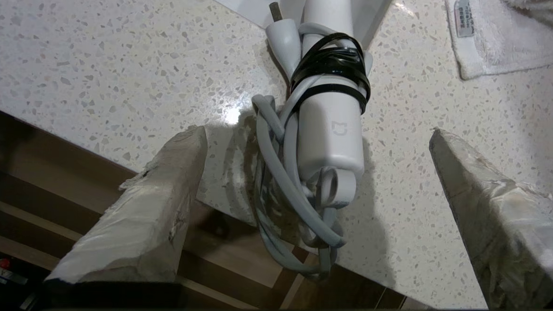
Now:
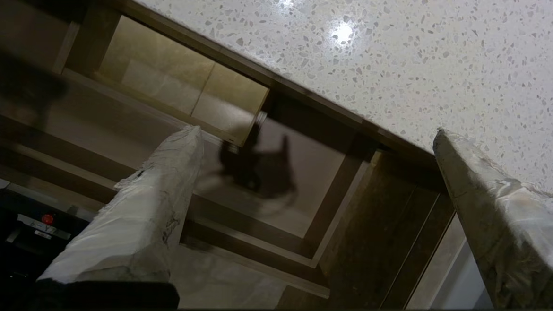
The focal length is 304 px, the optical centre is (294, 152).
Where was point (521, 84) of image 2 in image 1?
[435, 193]
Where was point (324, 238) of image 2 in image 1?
[290, 292]
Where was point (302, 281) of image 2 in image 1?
out of view
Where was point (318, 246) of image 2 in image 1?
[284, 300]
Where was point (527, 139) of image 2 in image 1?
[444, 248]
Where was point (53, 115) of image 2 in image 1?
[19, 157]
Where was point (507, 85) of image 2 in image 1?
[420, 194]
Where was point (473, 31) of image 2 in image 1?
[380, 141]
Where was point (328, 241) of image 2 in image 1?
[295, 295]
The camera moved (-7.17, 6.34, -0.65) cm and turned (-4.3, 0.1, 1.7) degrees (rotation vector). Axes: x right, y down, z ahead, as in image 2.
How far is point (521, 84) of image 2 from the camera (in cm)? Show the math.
Match in image 1: (435, 193)
Lens distortion: small
Corrected for the turn = (435, 193) rotated by (4.3, -0.1, -1.7) degrees = (434, 166)
Parallax in x = 434 − 521 = -87 px
Pixels from centre = 434 − 294 = 140 px
Depth = (focal length × move right − pixels from centre × move ahead) / parallax = (304 × (-7.17) − 140 × (-0.65)) / (-87) = (-2179.68 − (-91)) / (-87) = -2088.68 / (-87) = 24.0 cm
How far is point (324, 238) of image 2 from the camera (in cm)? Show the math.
Match in image 1: (290, 292)
Lens distortion: small
Corrected for the turn = (290, 292) rotated by (4.3, -0.1, -1.7) degrees = (293, 265)
Parallax in x = 293 − 324 = -31 px
Pixels from centre = 293 − 294 = -1 px
Depth = (focal length × move right − pixels from centre × move ahead) / parallax = (304 × (-7.17) − (-1) × (-0.65)) / (-31) = (-2179.68 − 0.65) / (-31) = -2180.33 / (-31) = 70.3 cm
